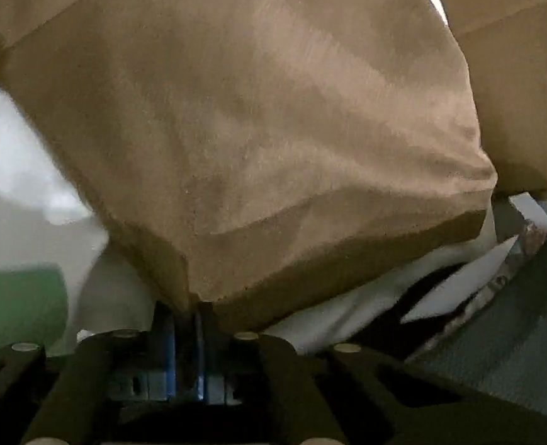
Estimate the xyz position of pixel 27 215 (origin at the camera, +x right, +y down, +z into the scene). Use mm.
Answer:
(-67, -1, 116)

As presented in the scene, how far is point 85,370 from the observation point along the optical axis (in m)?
0.077

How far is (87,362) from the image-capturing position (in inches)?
3.18

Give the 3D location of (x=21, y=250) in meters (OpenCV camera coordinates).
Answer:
(-0.069, 0.008, 0.115)

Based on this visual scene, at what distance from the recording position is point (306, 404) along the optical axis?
0.072m

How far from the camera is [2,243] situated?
113mm

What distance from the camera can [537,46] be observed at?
214mm

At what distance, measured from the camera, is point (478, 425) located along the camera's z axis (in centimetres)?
6.5

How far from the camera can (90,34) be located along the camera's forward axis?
0.406 ft

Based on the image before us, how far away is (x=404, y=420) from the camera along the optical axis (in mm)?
67

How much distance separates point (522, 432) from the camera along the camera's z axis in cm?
6.2

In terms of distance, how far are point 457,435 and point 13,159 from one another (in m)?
0.122

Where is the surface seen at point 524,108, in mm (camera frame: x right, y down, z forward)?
(145, -62, 234)
